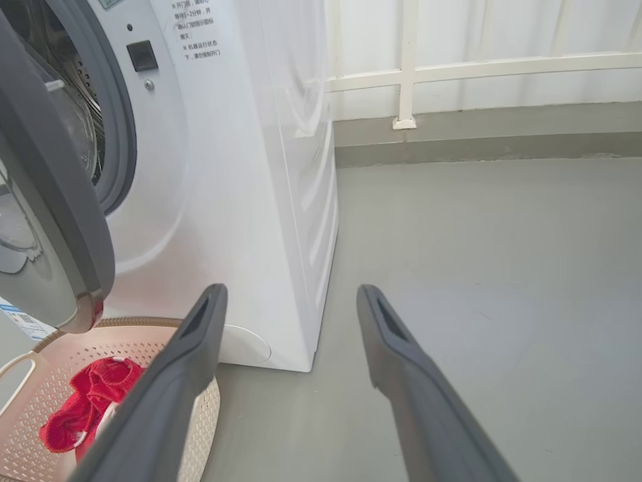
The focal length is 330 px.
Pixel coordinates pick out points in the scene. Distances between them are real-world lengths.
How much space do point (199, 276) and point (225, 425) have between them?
0.722ft

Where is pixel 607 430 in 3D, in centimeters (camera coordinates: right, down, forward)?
(32.5, 21.5, 39.2)

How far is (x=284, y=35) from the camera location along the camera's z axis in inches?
12.04

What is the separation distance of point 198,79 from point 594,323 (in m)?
0.610

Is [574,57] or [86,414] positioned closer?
[86,414]

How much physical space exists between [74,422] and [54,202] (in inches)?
13.08

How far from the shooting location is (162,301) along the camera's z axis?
1.346 feet

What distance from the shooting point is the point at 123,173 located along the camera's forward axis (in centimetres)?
31.2

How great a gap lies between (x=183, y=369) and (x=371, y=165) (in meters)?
0.958

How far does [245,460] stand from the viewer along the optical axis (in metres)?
0.395

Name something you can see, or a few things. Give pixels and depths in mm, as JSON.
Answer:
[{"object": "washing machine", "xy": [255, 201], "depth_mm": 292}]

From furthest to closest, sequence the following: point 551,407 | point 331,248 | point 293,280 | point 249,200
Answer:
point 331,248, point 551,407, point 293,280, point 249,200

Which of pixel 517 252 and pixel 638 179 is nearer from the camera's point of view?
pixel 517 252

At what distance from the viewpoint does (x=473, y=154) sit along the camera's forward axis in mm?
914

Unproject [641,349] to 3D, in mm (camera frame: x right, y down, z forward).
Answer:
(430, 145, 470)

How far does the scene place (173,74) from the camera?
0.810 ft

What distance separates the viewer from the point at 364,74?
0.906m

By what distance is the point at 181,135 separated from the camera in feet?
0.902
